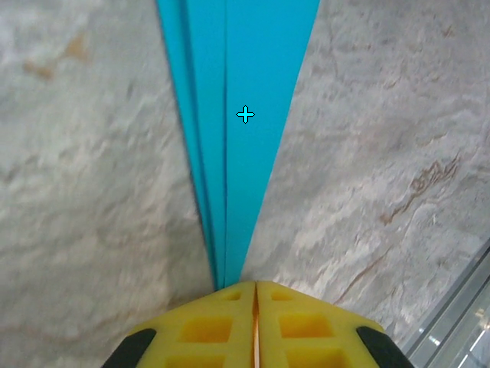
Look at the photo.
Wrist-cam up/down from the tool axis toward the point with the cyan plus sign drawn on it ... up
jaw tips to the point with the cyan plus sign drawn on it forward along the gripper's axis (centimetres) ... 1.4
